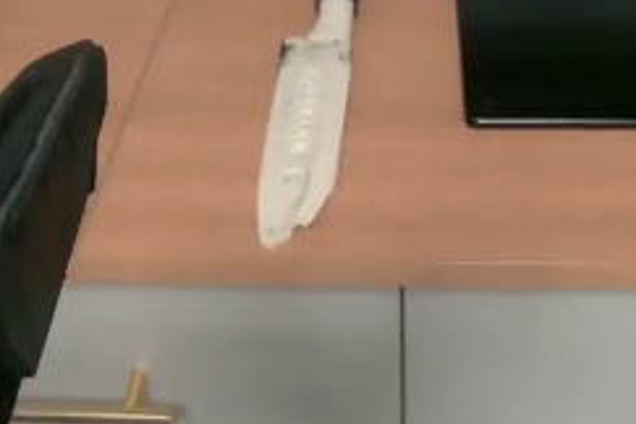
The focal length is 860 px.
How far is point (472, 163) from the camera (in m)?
0.468
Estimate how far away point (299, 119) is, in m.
0.476
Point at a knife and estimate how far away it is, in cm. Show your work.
Location: (307, 98)
Opposite edges: (275, 87), (347, 99)
Size in pixels = sqrt((347 - 275)^2 + (99 - 87)^2) = 73 px
True size: about 4.4 cm
Depth = focal length * true size / size in pixels = 860 * 4.4 / 73 = 51.8 cm
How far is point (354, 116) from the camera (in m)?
0.493
